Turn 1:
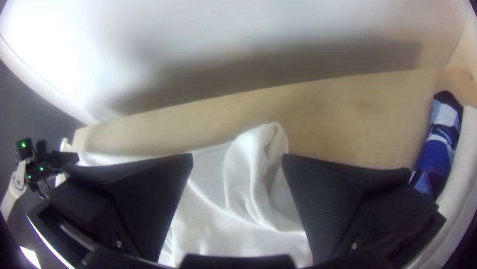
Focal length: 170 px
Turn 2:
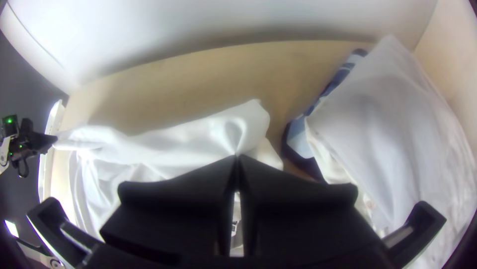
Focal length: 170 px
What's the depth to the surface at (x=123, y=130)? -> About 29.9 centimetres.
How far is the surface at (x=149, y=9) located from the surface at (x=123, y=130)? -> About 35.7 centimetres.
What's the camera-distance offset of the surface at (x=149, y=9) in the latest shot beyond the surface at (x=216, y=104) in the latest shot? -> About 11.3 centimetres.
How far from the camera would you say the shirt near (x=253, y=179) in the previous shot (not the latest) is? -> About 12.9 centimetres.
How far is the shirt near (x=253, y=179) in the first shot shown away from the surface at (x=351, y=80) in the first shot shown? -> About 14.8 centimetres.
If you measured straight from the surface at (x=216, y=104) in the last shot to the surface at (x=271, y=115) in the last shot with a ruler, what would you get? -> About 8.9 centimetres.
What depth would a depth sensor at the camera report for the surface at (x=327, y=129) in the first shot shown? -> About 15.0 centimetres.
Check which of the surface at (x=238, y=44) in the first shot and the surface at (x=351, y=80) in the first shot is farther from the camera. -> The surface at (x=238, y=44) in the first shot.
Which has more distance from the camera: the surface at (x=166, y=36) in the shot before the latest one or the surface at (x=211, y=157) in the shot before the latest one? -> The surface at (x=166, y=36) in the shot before the latest one.
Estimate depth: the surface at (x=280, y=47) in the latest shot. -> About 29.7 centimetres.
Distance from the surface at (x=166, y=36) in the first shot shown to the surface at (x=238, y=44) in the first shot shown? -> About 15.7 centimetres.
